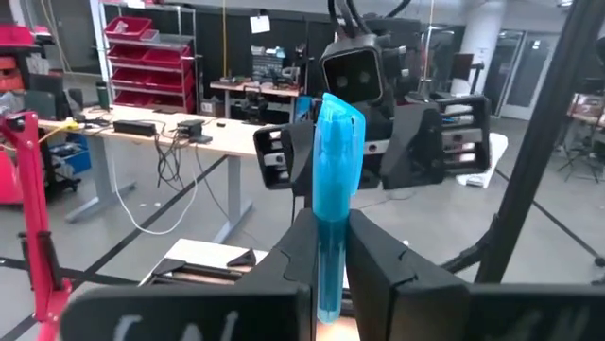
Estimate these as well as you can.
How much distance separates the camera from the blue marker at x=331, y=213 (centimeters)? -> It's 9.6 centimeters away.
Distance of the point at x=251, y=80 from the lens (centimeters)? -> The camera is 488.4 centimeters from the point at x=251, y=80.
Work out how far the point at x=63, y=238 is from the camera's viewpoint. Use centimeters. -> Its depth is about 223.1 centimeters.
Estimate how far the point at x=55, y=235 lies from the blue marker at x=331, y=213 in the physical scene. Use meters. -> The distance is about 2.880 meters.
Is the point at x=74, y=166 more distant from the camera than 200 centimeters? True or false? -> True
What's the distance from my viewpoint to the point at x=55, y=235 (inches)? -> 88.4 inches.
